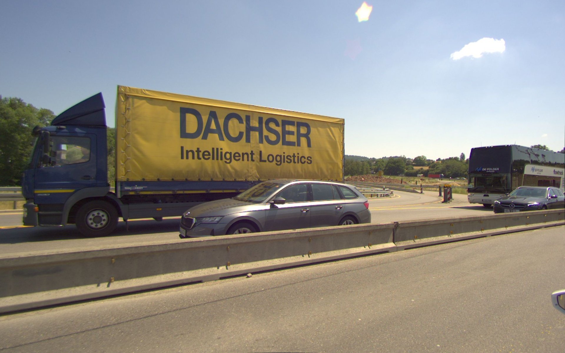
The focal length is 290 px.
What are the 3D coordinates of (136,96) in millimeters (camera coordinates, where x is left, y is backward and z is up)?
(3591, -7036, 1908)

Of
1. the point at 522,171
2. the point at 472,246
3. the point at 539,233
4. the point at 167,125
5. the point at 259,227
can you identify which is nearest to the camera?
the point at 259,227

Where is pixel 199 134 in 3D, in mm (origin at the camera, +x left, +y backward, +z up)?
(2360, -8001, 1168)

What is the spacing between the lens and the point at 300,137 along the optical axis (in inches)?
388

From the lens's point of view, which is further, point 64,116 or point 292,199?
point 64,116

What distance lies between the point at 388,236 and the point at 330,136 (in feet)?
16.8

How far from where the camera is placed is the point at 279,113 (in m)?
9.42

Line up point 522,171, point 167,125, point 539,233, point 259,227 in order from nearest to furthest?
1. point 259,227
2. point 167,125
3. point 539,233
4. point 522,171

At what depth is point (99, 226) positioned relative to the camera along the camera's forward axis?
7019 millimetres

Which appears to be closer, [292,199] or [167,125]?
[292,199]

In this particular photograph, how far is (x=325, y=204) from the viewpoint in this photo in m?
6.47

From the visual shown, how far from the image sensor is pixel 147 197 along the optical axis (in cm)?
784

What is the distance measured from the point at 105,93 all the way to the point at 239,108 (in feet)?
11.3

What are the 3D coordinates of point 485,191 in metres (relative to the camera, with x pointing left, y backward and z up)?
(-12.90, -18.64, -0.78)

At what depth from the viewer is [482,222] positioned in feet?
27.6

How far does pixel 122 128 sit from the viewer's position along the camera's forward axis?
7779 mm

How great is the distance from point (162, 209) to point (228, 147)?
2.43 metres

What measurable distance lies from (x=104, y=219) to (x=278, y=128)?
542cm

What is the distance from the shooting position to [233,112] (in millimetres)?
8596

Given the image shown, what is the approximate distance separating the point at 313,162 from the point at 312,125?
1.24 meters

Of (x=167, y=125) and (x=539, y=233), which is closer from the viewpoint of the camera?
(x=167, y=125)

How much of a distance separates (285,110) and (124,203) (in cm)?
544

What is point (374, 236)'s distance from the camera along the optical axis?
236 inches
